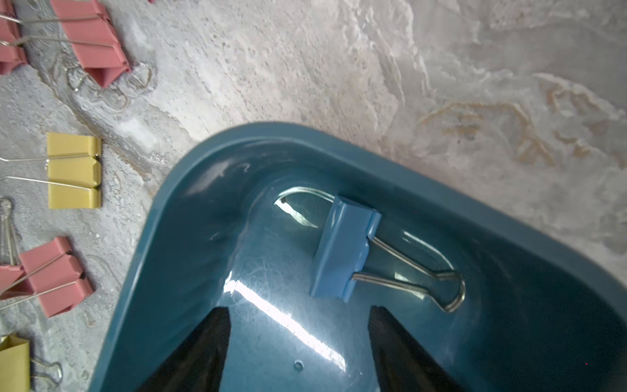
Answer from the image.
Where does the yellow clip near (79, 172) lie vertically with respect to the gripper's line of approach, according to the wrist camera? Up: 3.1 cm
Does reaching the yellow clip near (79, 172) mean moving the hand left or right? Left
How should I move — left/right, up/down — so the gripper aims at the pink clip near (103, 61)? Left: 12.9 cm, up: 9.6 cm
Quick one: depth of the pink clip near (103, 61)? 14.2 cm
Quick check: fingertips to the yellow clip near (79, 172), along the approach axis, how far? 8.0 cm
